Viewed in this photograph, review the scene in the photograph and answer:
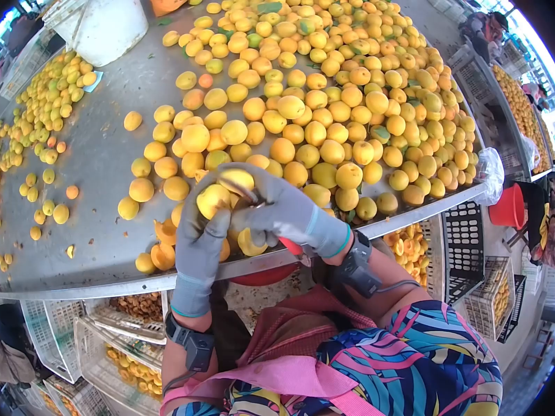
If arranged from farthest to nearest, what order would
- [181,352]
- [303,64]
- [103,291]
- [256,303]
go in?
[256,303] → [303,64] → [103,291] → [181,352]

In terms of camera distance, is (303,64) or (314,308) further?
(303,64)

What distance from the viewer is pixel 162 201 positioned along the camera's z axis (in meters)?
0.388

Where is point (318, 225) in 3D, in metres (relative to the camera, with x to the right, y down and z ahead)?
(0.049, 0.021, 0.253)

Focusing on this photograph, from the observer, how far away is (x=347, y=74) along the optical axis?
400 mm

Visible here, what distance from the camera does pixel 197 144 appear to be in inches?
12.96

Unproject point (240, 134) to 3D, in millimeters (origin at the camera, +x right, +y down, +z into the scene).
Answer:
(-62, -125, 346)

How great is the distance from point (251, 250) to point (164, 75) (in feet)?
1.564

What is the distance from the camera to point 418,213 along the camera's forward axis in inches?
14.56

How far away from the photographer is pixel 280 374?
20.1 cm

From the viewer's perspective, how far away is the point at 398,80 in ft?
1.196

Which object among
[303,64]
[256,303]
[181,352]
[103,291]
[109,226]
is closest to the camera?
[181,352]

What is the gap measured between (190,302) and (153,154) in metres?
0.281

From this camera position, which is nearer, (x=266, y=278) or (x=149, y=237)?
(x=149, y=237)

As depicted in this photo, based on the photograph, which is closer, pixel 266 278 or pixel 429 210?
pixel 429 210

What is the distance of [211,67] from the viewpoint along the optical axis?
38.8 cm

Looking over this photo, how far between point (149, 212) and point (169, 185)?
86 millimetres

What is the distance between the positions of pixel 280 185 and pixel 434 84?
532mm

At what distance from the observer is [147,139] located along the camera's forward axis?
387 mm

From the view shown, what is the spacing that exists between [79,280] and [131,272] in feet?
0.589

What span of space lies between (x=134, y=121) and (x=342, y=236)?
1.500 ft

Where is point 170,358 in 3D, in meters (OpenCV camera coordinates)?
(-0.158, 0.225, 0.231)

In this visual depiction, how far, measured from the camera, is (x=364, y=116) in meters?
0.390
